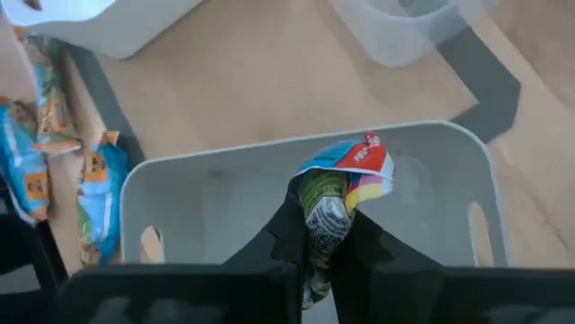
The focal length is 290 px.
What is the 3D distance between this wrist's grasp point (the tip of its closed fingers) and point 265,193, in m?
0.126

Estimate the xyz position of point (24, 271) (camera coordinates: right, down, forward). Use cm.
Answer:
(-26.2, 10.9, 29.0)

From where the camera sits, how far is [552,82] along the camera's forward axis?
19.3 centimetres

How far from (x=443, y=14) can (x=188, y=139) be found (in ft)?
0.740

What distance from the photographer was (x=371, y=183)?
79 mm

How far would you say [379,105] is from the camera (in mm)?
221

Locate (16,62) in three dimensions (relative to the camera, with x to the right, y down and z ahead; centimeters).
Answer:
(-30.1, -11.1, 32.5)

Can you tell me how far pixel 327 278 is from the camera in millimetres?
85

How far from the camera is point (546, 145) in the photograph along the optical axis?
0.192 m

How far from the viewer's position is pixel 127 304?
3.6 centimetres

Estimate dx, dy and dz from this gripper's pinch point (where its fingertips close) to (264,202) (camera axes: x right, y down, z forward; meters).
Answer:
(-0.028, 0.013, 0.123)

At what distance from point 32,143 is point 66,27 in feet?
0.481

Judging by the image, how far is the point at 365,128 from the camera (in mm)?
222

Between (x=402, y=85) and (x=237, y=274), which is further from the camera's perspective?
(x=402, y=85)

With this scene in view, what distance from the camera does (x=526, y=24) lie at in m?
0.199

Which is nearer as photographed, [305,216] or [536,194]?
[305,216]

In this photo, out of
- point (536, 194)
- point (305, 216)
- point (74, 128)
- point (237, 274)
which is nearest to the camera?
point (237, 274)

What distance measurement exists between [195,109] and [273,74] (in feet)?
0.251

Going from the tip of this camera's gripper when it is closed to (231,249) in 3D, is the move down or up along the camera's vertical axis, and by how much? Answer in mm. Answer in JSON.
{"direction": "down", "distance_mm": 53}

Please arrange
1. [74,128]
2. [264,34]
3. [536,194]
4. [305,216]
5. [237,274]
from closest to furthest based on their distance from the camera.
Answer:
[237,274], [305,216], [536,194], [264,34], [74,128]

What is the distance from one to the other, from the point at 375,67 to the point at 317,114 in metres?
0.056

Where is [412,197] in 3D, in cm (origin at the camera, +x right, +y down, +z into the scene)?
(9.0, 2.5, 20.8)

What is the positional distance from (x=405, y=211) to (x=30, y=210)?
1.093 ft

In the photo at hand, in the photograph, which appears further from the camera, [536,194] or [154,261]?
[154,261]

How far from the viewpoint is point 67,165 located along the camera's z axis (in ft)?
0.964

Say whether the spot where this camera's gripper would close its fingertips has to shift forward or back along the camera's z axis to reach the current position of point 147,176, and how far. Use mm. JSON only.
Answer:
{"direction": "forward", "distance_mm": 76}

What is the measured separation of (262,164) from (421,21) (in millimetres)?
161
